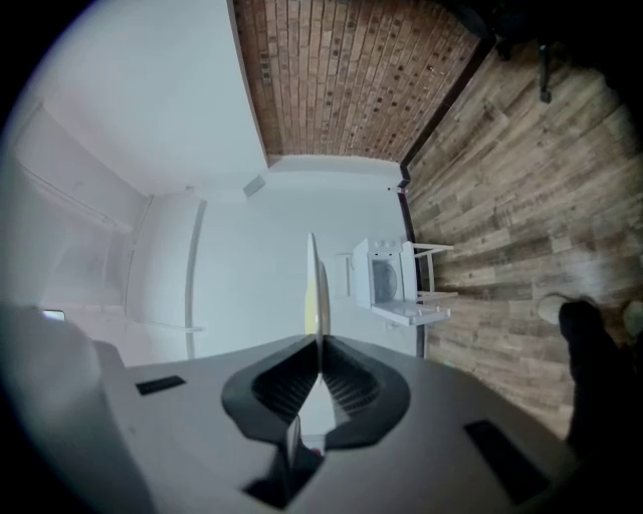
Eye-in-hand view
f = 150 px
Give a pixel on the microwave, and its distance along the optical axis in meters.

(387, 275), 1.04 metres

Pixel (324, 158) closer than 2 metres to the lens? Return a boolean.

True

